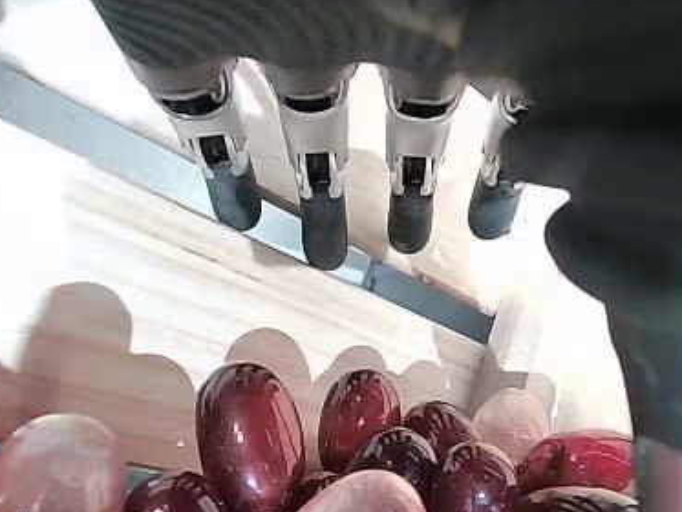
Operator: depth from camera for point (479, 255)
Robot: 217 millimetres
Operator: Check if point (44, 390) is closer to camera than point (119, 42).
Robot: nope
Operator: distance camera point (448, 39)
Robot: 67 millimetres
